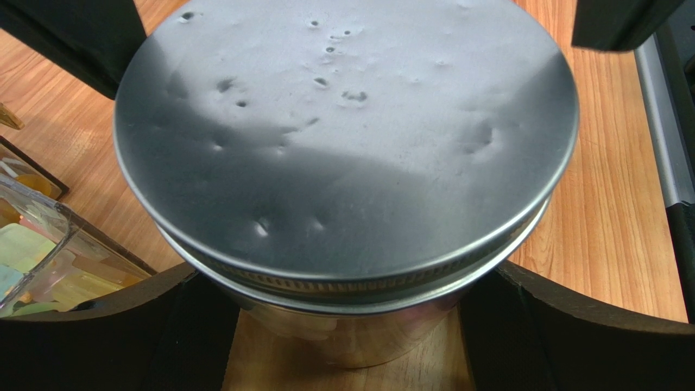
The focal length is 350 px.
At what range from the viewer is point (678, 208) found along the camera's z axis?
0.158 m

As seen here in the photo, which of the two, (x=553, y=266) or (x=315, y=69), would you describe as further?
(x=553, y=266)

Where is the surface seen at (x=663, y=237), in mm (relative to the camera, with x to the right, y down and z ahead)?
(137, 17, 153)

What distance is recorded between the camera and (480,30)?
0.230ft

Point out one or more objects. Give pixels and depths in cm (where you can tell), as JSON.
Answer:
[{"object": "box", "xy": [32, 261]}, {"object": "dented silver lid", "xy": [343, 138], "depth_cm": 5.8}]

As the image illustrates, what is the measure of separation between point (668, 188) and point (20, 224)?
292mm

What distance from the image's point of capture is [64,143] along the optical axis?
0.192 metres

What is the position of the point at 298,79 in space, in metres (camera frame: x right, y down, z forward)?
(-0.010, -0.022, 0.064)

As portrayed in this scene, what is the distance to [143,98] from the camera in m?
0.063

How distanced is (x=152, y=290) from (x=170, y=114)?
0.045 m

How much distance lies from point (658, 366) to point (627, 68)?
0.783 feet

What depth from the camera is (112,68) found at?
0.067 meters

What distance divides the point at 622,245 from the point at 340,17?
0.155 m

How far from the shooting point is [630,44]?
0.060 meters

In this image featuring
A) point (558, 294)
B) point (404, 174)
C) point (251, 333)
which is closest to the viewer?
point (404, 174)

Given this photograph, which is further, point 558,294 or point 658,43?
point 658,43

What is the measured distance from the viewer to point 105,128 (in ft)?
0.648

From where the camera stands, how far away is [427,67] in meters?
0.065
